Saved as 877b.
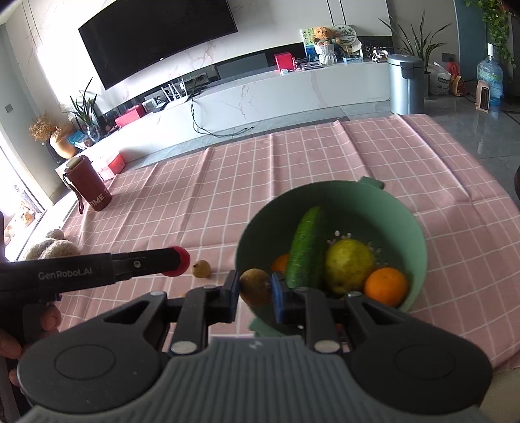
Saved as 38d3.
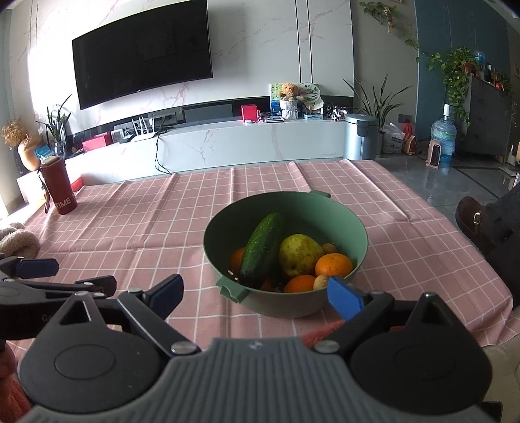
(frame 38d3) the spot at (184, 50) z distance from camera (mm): 1440
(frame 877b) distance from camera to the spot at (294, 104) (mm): 1581
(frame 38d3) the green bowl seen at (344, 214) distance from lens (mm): 314
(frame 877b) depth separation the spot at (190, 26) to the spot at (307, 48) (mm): 191
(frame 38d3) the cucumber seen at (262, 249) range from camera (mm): 270
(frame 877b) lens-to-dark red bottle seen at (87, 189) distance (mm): 544
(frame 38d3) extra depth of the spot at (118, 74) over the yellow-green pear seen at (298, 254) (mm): 1169
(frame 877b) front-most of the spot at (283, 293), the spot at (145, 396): spot at (145, 396)
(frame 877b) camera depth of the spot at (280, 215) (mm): 300
